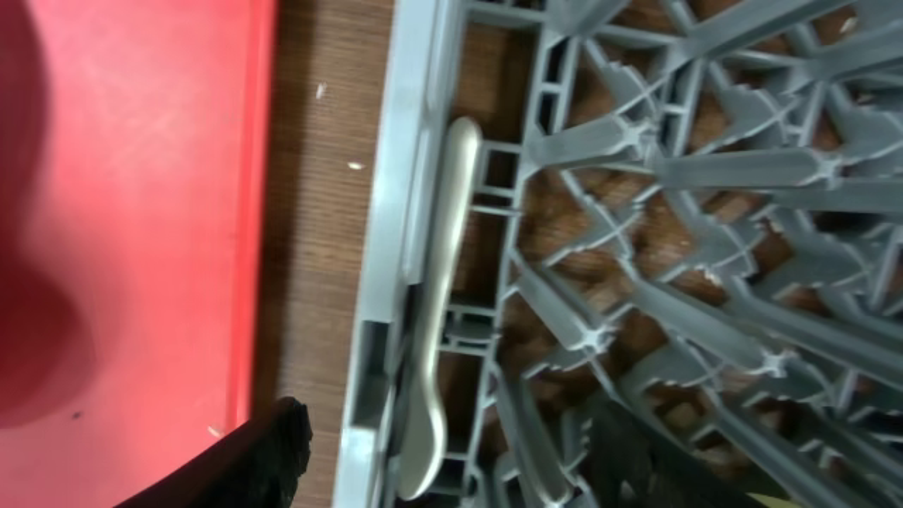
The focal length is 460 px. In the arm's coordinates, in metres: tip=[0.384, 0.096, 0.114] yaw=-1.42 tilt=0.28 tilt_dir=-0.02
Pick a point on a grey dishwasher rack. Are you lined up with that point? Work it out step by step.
Grey dishwasher rack: pixel (677, 185)
Going straight down, the gripper lands at: (435, 289)
Gap right in the picture: about 0.096 m
Gap up in the picture: about 0.048 m
Picture right, in the arm's axes = (cos(yaw), sin(yaw)) = (cos(-1.42), sin(-1.42)) = (0.150, -0.989)
Picture up, in the arm's axes = (-sin(yaw), cos(yaw)) = (0.989, 0.150)
Move = gap right * picture right + gap up * picture up = 0.096 * (0.150, -0.989) + 0.048 * (0.989, 0.150) = (0.062, -0.088) m
New position = tip + move = (0.384, 0.096) + (0.062, -0.088) = (0.446, 0.008) m
Distance to move = sqrt(0.062^2 + (-0.088)^2) = 0.108 m
Lined up (within 0.02 m)? 0.108 >= 0.02, so no
